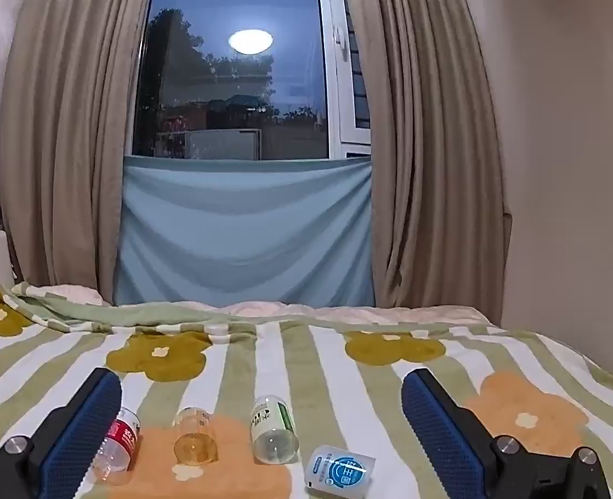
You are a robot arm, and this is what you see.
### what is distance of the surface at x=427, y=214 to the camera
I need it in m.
The surface at x=427, y=214 sits about 1.250 metres away.

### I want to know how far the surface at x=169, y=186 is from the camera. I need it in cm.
Roughly 122.1 centimetres from the viewpoint.

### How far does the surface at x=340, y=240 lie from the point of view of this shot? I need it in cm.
Looks like 142.6 centimetres.

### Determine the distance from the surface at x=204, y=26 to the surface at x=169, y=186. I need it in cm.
~72.7 centimetres

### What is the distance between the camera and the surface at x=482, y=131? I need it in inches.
I'd say 45.7 inches.

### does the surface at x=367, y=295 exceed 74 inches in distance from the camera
No

